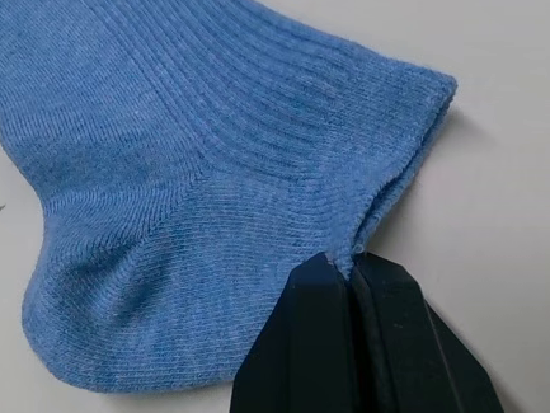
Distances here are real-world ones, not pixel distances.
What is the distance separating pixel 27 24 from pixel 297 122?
93mm

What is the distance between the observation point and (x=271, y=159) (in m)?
0.112

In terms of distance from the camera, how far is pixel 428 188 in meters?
0.100

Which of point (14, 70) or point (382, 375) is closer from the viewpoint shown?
point (382, 375)

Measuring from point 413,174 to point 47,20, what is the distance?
0.116m

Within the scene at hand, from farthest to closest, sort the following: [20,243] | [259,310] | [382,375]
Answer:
1. [20,243]
2. [259,310]
3. [382,375]

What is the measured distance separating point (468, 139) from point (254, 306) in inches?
2.20

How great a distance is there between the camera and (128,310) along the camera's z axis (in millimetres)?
102

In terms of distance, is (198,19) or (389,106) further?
(198,19)

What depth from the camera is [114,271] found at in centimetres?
10.6

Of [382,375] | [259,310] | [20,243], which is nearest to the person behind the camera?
[382,375]

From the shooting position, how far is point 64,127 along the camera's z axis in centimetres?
12.7

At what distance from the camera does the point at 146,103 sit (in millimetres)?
128

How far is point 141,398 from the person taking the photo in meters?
0.099

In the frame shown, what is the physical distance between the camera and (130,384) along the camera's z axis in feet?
0.313

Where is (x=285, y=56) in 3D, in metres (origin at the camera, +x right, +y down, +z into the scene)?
(0.002, -0.035, 0.116)

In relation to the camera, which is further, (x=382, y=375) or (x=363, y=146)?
(x=363, y=146)

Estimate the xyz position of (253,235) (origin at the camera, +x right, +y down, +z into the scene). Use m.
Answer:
(-0.005, 0.006, 0.106)

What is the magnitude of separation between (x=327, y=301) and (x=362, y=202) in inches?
1.19

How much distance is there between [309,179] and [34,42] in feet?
0.311

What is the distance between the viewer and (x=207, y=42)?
0.129m

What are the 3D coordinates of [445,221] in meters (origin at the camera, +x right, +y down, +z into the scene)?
(0.034, 0.003, 0.097)
